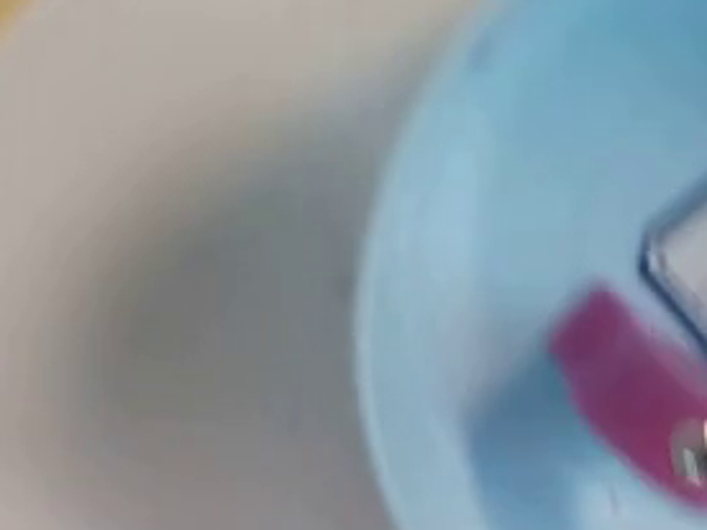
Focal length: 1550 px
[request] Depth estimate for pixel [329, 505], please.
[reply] About 21.8 cm
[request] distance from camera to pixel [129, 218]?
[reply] About 21.0 cm
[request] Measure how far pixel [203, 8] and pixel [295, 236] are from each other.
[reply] About 3.1 cm
